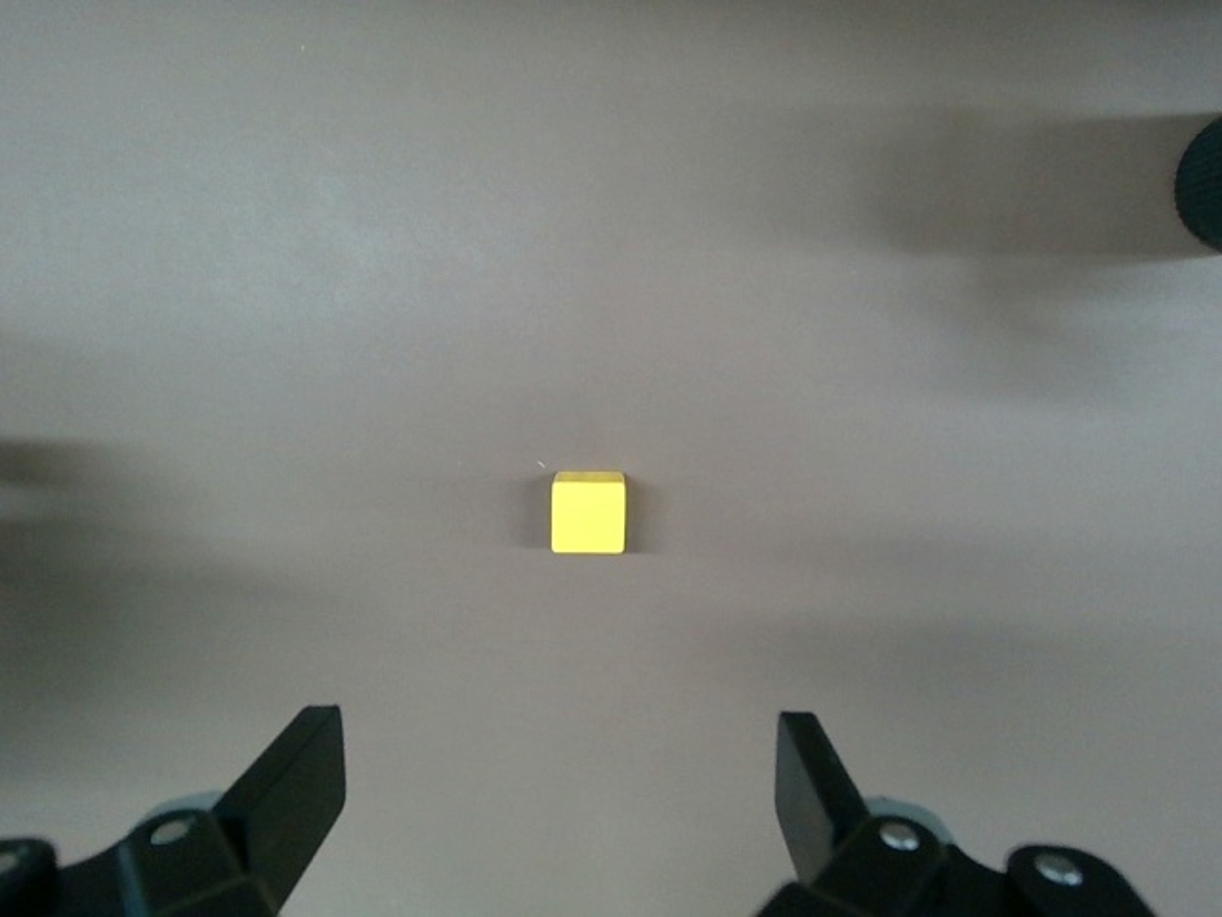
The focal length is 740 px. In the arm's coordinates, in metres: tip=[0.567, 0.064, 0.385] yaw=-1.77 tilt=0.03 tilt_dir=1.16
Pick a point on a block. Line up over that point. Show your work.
Block: at (589, 512)
Spot straight below the gripper: (611, 494)
Error right in the image ≈ -0.016 m
Error up in the image ≈ -0.012 m
Image right, in the arm's axes = (cos(yaw), sin(yaw)) = (cos(-1.77), sin(-1.77)) = (-0.198, -0.980)
Image up, in the arm's axes = (-sin(yaw), cos(yaw)) = (0.980, -0.198)
Move = error right × image right + error up × image up = -0.016 × (-0.198, -0.980) + (-0.012) × (0.980, -0.198) = (-0.009, 0.018) m
New position = tip + move = (0.567, 0.064) + (-0.009, 0.018) = (0.558, 0.082) m
Length of the move = √((-0.009)² + 0.018²) = 0.02012 m
Already lined up (within 0.02 m)? 0.02012 ≥ 0.02, so no
